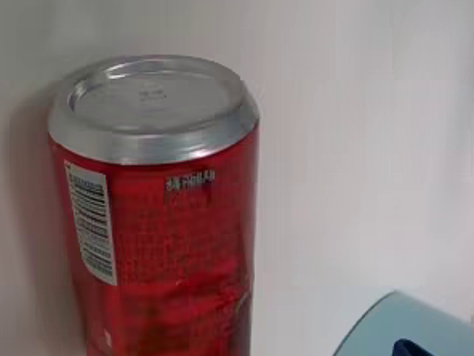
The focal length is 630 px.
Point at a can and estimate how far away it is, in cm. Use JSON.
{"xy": [156, 188], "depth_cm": 13.7}
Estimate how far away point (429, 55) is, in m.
0.329
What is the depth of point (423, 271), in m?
0.472
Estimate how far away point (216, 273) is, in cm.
15.7
